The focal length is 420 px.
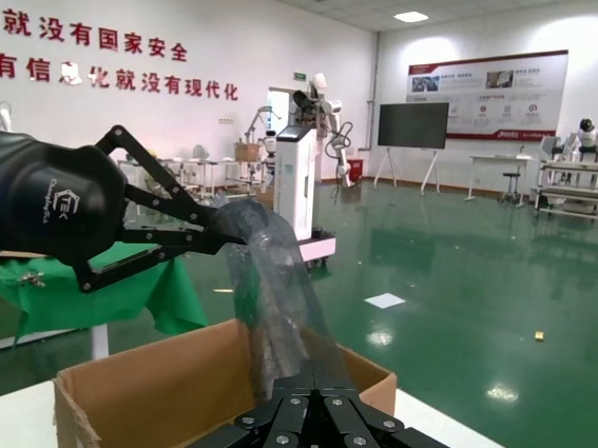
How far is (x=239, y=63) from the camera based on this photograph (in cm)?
605.6

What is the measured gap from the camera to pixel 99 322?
133.9 centimetres

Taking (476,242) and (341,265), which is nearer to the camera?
(341,265)

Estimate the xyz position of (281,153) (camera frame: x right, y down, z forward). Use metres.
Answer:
(-0.137, -0.534, 3.119)

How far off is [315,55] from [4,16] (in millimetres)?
4278

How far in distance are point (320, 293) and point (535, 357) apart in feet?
4.319

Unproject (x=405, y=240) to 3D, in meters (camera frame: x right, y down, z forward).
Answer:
(1.066, 0.168, 4.183)

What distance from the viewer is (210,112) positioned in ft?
19.377

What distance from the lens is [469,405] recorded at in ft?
5.857

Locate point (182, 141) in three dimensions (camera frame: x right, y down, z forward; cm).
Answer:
(-163.1, -115.7, 575.1)

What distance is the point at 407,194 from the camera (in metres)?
6.598

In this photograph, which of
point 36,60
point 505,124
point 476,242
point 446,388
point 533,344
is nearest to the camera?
point 446,388

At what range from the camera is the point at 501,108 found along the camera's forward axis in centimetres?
615.1

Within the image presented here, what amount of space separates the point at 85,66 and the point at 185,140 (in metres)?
1.512

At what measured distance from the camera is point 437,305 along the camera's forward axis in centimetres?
276.4

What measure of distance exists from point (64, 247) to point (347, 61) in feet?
24.470

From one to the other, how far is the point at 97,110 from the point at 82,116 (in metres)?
0.196

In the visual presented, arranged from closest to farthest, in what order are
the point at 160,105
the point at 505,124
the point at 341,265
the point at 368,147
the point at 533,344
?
1. the point at 533,344
2. the point at 341,265
3. the point at 160,105
4. the point at 505,124
5. the point at 368,147

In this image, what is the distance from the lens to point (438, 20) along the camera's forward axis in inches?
257.34

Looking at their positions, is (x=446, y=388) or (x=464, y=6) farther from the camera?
(x=464, y=6)

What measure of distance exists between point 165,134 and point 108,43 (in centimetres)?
130.7

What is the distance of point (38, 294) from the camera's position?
3.804 ft

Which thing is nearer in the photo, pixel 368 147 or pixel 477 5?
pixel 477 5
